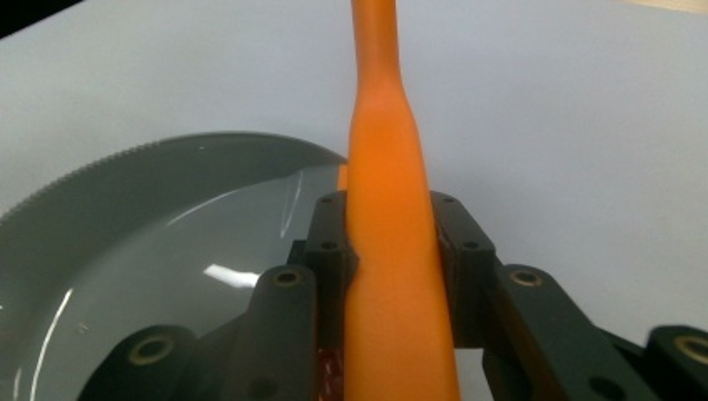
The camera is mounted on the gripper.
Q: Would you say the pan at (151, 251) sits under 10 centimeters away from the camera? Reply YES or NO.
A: NO.
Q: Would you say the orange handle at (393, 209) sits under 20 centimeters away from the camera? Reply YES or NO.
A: YES.
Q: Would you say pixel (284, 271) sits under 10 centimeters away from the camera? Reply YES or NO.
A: YES.
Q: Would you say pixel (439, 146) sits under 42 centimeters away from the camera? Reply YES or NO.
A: YES.
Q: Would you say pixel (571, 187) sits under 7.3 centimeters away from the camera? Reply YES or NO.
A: NO.
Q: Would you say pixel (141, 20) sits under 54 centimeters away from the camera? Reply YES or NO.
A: YES.
